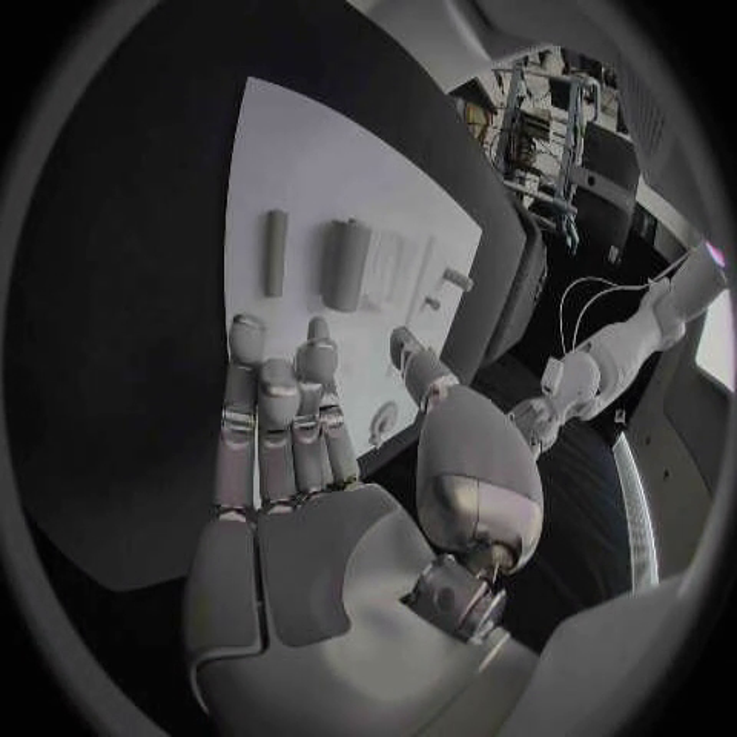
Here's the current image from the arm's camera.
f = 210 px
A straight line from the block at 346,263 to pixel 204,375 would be 14.0 cm long.
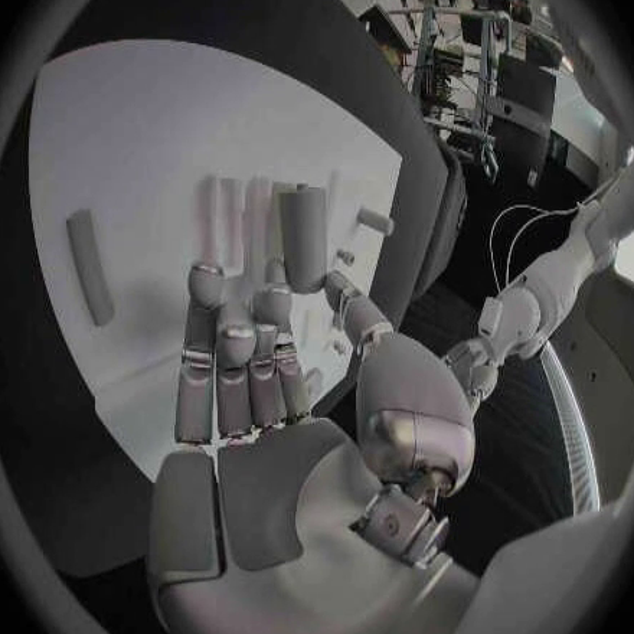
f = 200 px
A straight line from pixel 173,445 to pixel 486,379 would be 43.1 cm long.
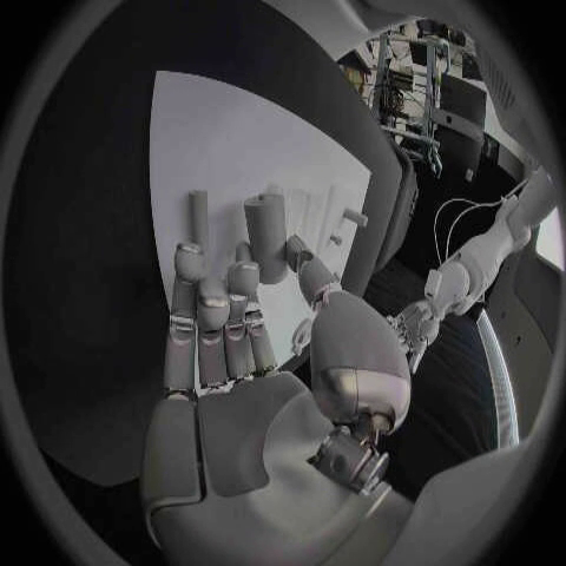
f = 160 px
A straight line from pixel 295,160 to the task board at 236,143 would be 7.3 cm long.
